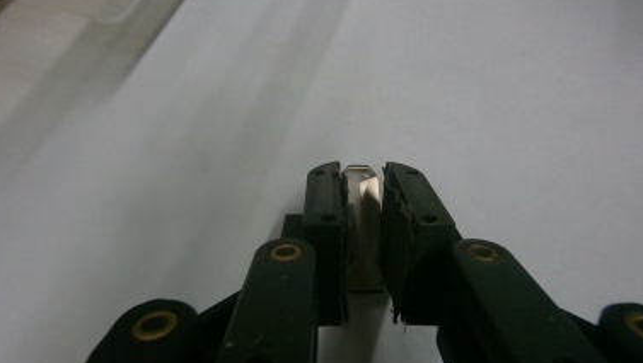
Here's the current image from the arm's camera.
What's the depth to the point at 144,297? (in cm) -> 10.4 cm.
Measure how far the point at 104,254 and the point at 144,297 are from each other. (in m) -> 0.018 m.
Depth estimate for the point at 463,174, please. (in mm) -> 119 mm.
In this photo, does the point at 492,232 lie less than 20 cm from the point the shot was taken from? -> Yep.
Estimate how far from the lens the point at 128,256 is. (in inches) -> 4.3 in.
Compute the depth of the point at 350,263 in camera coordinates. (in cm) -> 9.1 cm.
